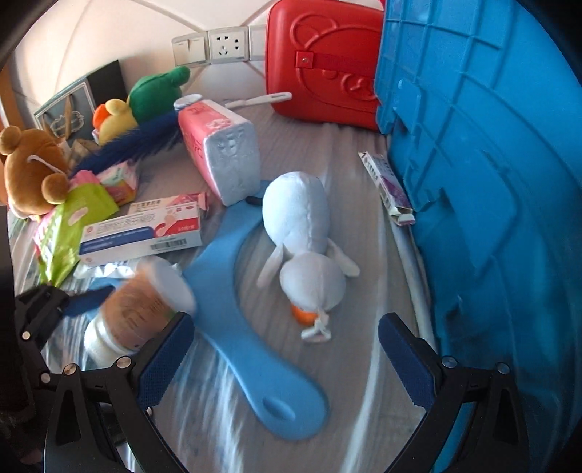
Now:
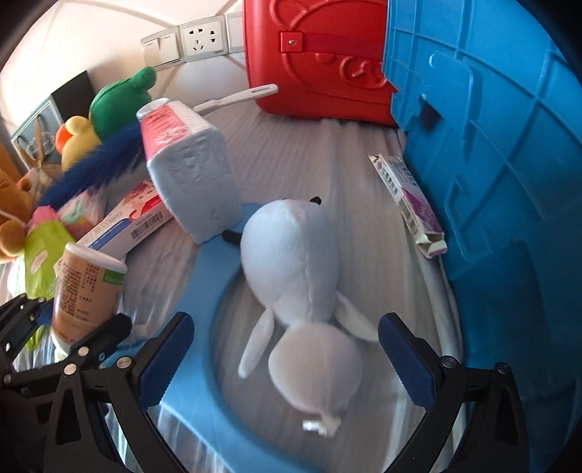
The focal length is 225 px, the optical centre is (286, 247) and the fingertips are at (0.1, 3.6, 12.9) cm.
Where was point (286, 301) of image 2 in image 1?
[293, 236]
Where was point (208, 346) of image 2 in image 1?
[231, 275]
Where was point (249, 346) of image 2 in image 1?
[265, 268]
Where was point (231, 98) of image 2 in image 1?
[256, 100]
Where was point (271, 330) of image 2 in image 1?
[281, 259]
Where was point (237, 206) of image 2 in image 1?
[258, 180]
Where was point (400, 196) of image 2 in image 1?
[379, 181]
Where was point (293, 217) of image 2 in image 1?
[301, 180]
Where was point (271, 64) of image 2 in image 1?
[287, 76]
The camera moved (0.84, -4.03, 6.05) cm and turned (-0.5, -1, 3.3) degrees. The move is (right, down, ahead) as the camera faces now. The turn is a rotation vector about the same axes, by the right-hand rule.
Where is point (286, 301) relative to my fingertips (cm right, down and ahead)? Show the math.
In image 1: (293, 236)
Lens distortion: small
With the camera's turn undone = (293, 236) rotated by (0.5, 1, -3.3) degrees = (296, 234)
Shift in y = 234 − 301 = -67 px
Pixels from centre = 234 − 247 = -13 px
Depth = (focal length × move down − pixels from centre × move ahead) / shift = (225 × (-4.03) − (-13) × 6.05) / (-67) = (-906.75 − (-78.65)) / (-67) = -828.1 / (-67) = 12.4 cm
Right of the camera = (x − centre x) × depth / focal length = (286 − 286) × 12.4 / 225 = 0.0 cm
Down from the camera = (y − centre y) × depth / focal length = (301 − 247) × 12.4 / 225 = 3.0 cm
Offset = (right, down, depth) − fingertips = (0.0, 3.0, 12.4) − (0.1, 3.6, 12.9) = (-0.1, -0.6, -0.5) cm
Would closing now pinch that exact spot? yes
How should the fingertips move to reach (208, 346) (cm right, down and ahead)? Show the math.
In image 1: (231, 275)
Lens distortion: too large to triangulate
Depth ≈ 12.9 cm
Right of the camera ≈ -5.0 cm
Down from the camera ≈ 6.4 cm
Offset = (right, down, depth) − fingertips = (-5.0, 6.4, 12.9) − (0.1, 3.6, 12.9) = (-5.1, 2.8, 0.0) cm
Would closing now pinch that exact spot? no
